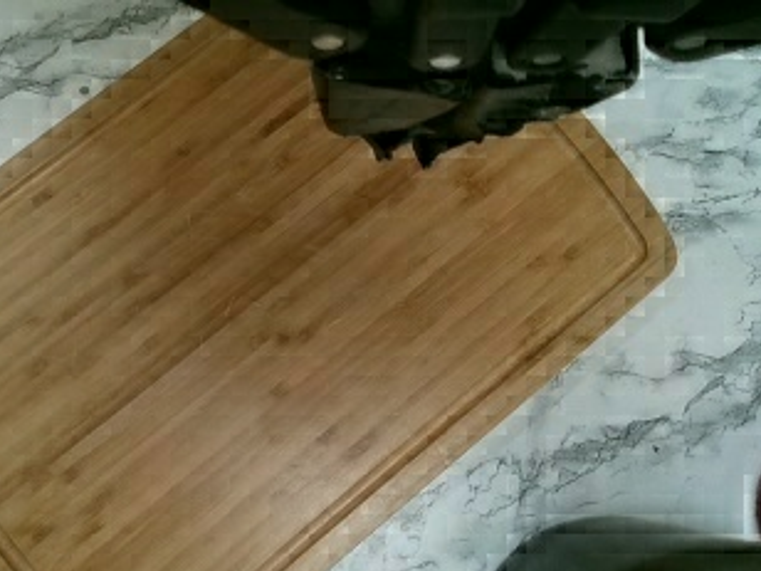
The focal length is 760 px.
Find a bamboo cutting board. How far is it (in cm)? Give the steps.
Location: (231, 359)
Edge pixels: (96, 97), (401, 505)
Size in pixels = sqrt((401 - 96)**2 + (505 - 97)**2) = 509 px
Physical size ~ 29.5 cm
Depth = focal length * physical size / size in pixels = 760 * 29.5 / 509 = 44.0 cm
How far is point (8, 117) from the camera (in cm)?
47.8
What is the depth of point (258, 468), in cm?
41.1
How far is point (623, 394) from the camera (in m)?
0.425
